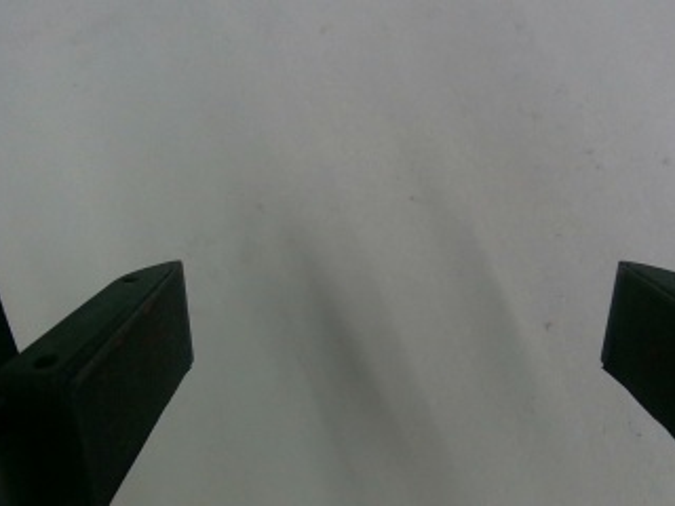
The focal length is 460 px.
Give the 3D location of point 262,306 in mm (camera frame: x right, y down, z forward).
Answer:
(-25, 18, 152)

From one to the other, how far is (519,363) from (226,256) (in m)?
0.101

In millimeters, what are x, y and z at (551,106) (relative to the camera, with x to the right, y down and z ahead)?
(70, -48, 147)

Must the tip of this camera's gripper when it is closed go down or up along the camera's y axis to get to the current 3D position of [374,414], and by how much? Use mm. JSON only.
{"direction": "down", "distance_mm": 45}

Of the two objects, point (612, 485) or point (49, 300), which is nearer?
point (612, 485)

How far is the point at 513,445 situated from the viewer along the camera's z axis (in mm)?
141

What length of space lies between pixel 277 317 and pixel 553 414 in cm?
9.3

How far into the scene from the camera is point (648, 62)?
14.5 centimetres

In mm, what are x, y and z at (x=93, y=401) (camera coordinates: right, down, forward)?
(-33, 20, 63)

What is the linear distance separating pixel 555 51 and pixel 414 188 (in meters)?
0.065

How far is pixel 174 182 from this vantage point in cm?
15.8

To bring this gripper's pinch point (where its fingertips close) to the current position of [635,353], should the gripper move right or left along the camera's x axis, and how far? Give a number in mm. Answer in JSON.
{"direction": "right", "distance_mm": 44}

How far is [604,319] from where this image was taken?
14.1 cm

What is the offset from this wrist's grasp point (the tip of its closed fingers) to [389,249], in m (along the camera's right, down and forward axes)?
(0.004, -0.007, 0.037)

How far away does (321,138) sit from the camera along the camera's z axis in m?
0.154

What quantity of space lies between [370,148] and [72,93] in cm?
10.7

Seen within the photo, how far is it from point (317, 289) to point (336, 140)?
0.165ft

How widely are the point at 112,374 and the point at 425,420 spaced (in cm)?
10.4

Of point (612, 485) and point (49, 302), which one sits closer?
point (612, 485)

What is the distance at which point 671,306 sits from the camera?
0.075 meters

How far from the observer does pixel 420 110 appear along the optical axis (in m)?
0.151

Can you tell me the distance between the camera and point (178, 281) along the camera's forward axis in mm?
92

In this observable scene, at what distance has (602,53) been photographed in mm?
147

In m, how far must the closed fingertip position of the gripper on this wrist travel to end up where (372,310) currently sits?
0.039
